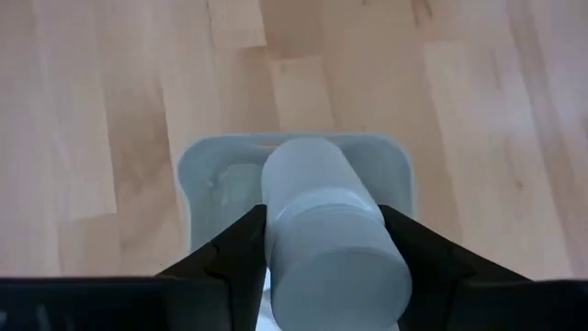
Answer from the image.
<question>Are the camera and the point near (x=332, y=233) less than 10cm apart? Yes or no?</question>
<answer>Yes</answer>
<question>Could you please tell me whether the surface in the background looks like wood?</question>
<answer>Yes, it does.</answer>
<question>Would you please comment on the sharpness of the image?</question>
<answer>The image is rather soft and slightly blurry.</answer>
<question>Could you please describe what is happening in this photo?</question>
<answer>A black gripper is holding a pale, rounded cylindrical object close to the camera. Beneath it, a light-coloured container with rounded corners sits on a surface of pale wooden planks.</answer>
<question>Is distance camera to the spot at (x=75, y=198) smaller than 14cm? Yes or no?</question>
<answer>No</answer>
